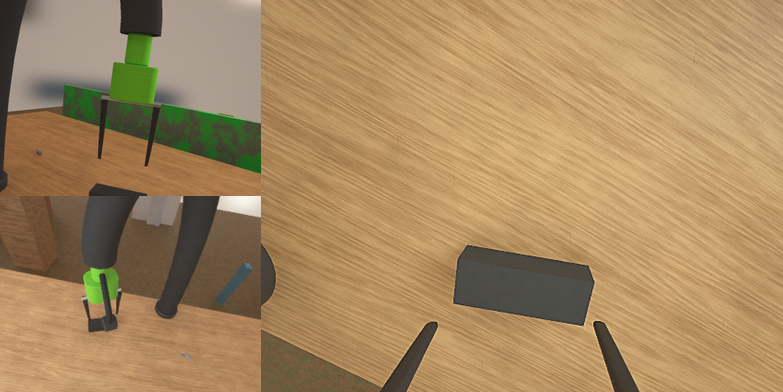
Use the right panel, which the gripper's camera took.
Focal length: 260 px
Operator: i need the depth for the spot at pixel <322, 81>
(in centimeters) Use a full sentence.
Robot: In this image, the depth of the spot at pixel <322, 81> is roughly 19.2 centimeters.
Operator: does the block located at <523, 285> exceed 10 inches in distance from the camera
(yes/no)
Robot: No
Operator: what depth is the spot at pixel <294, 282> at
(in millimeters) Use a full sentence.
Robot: The distance from the camera to the spot at pixel <294, 282> is 232 millimeters.
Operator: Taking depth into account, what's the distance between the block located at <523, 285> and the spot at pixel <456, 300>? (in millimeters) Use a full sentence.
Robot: The segment joining the block located at <523, 285> and the spot at pixel <456, 300> has a length of 53 millimeters.
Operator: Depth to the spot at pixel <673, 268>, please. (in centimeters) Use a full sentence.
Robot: Relative to the camera, the spot at pixel <673, 268> sits at a depth of 20.3 centimeters.
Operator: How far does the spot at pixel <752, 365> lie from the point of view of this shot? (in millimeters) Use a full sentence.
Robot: The distance from the camera to the spot at pixel <752, 365> is 217 millimeters.
